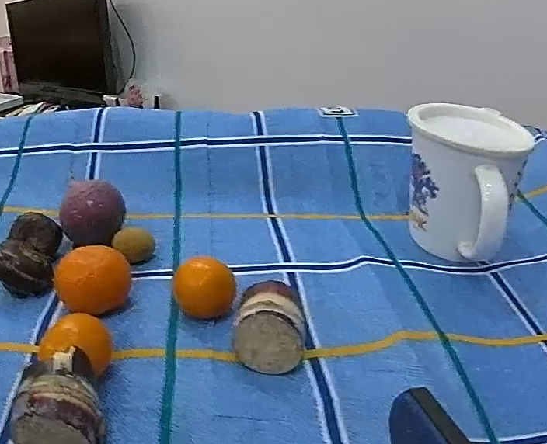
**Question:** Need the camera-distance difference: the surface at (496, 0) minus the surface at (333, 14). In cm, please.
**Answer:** -27.1 cm

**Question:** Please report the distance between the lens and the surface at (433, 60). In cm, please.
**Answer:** 118.6 cm

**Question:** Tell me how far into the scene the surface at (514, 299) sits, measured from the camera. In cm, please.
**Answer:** 30.1 cm

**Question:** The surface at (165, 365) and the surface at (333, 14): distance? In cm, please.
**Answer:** 127.8 cm

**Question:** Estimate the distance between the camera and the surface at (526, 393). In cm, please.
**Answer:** 22.2 cm

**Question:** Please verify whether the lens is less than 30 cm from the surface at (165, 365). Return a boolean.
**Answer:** true

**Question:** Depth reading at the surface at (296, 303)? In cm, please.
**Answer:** 25.0 cm

